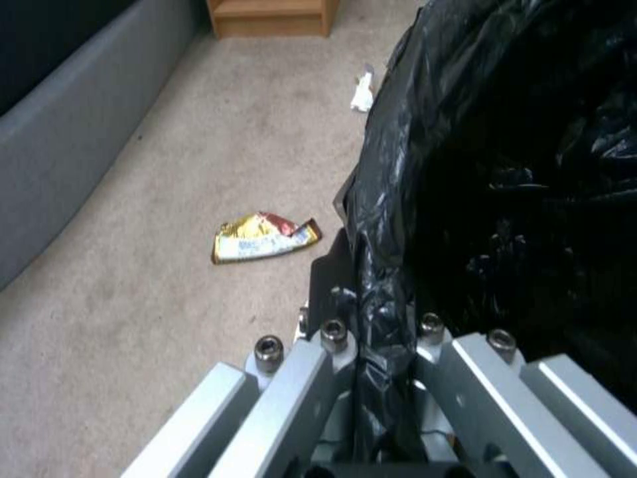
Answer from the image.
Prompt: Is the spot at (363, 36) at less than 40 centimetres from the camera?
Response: No

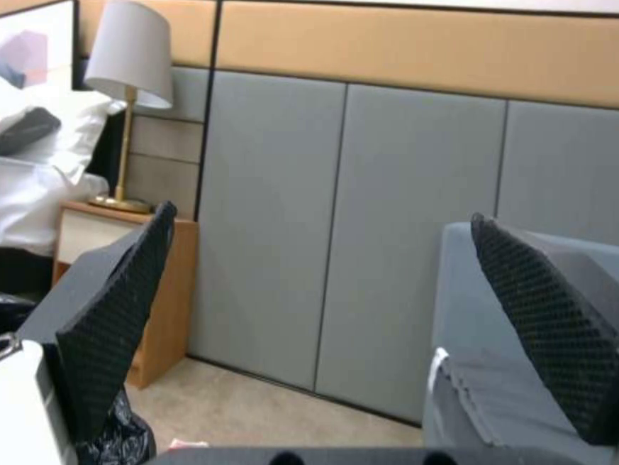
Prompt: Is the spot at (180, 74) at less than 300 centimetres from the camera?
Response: Yes

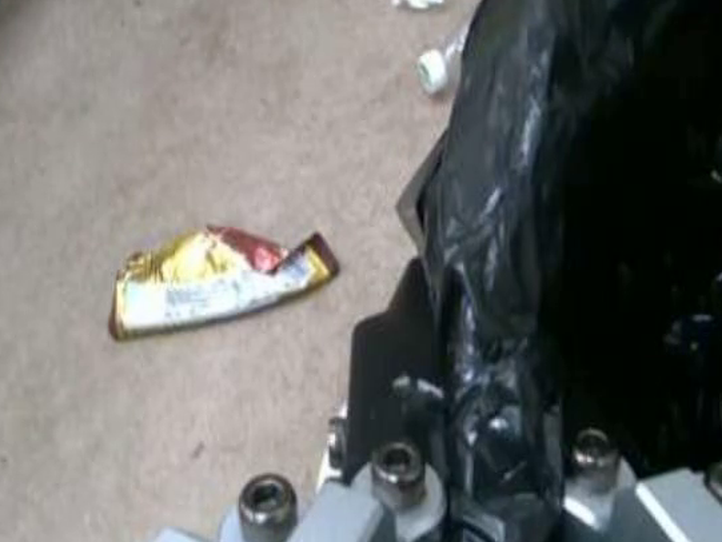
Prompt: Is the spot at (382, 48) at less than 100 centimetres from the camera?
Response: Yes

